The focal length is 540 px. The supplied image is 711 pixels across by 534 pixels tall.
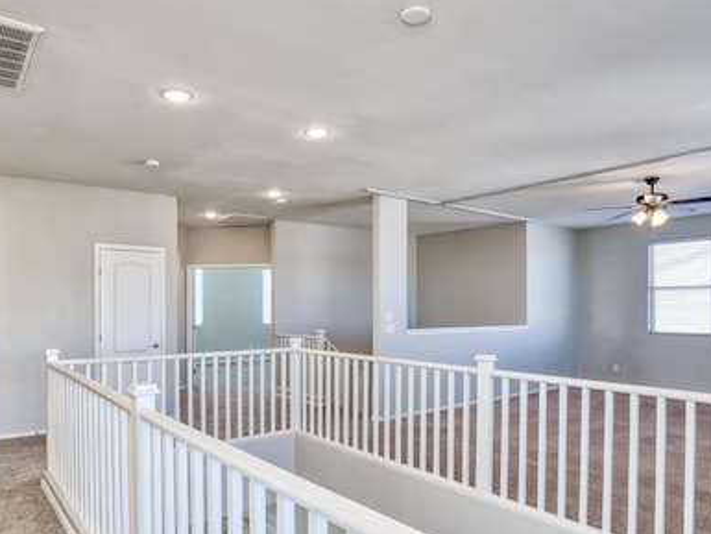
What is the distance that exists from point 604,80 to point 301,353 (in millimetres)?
3085

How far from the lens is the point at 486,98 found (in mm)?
3610

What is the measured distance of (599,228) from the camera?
9206mm

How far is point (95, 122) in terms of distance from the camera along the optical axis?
3.77 m

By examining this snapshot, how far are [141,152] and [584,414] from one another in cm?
382

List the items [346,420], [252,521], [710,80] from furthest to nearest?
[346,420] > [710,80] > [252,521]

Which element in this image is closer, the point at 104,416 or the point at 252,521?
the point at 252,521

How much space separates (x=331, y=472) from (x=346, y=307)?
4619mm

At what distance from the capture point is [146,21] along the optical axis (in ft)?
8.26

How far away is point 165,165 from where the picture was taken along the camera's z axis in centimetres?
498

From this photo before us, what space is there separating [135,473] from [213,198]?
4886mm

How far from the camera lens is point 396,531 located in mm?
986

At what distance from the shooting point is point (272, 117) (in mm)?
3837

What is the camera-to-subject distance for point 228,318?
428 inches

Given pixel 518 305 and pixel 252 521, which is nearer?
pixel 252 521

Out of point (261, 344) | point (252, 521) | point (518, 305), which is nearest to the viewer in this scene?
point (252, 521)

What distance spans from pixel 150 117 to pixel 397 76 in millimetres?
1721

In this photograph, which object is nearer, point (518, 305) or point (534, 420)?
point (534, 420)

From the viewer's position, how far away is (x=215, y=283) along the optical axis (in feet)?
35.6

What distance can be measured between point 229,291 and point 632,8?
30.6 ft

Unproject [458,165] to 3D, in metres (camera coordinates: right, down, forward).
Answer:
(0.94, -0.93, 5.28)

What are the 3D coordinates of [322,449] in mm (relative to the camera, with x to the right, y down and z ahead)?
(-301, 1604, 4633)

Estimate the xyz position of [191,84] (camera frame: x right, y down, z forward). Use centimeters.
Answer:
(-98, -106, 322)
